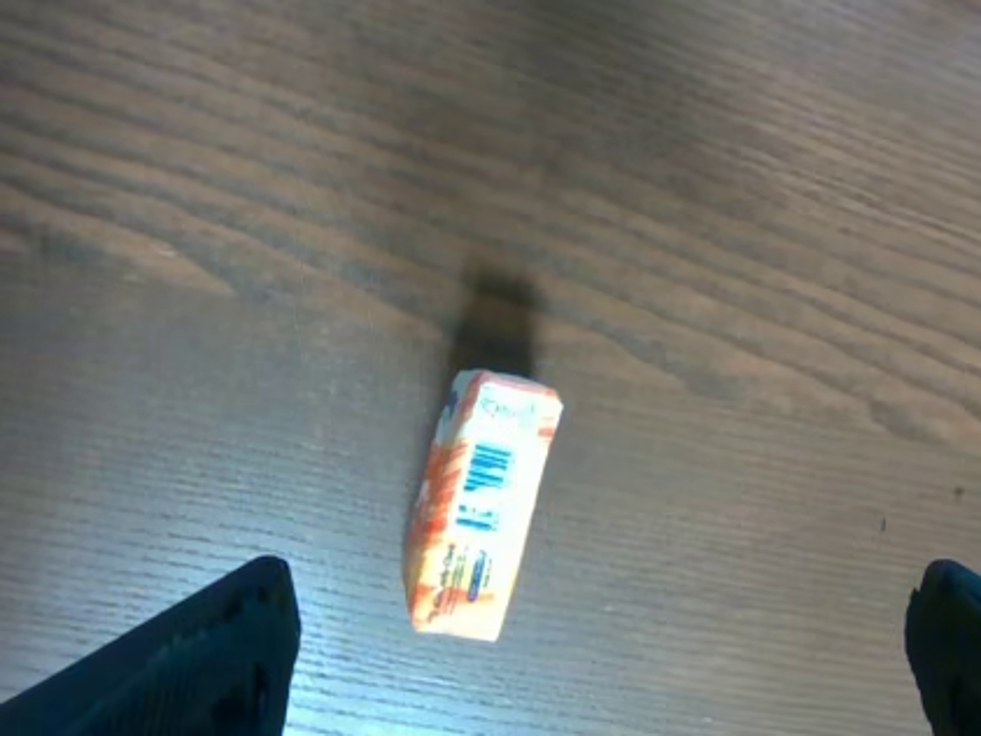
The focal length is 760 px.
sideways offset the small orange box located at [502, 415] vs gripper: 2.7 cm left
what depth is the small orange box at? 21.7 cm
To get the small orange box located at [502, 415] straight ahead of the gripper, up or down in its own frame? down
